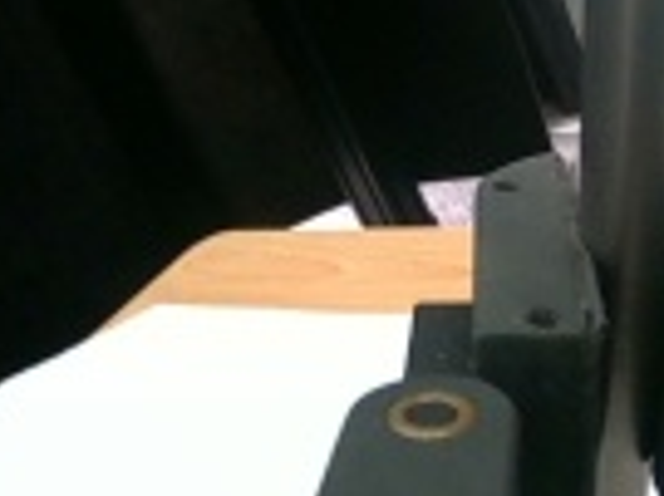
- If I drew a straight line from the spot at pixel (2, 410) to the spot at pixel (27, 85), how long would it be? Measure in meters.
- About 0.9 m.
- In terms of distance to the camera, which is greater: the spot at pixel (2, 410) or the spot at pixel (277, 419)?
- The spot at pixel (2, 410).
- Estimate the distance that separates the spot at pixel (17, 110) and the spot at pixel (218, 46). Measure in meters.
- About 0.3 m.
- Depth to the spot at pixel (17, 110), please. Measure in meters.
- About 1.4 m.
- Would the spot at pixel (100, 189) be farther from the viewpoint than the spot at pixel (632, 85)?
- Yes.
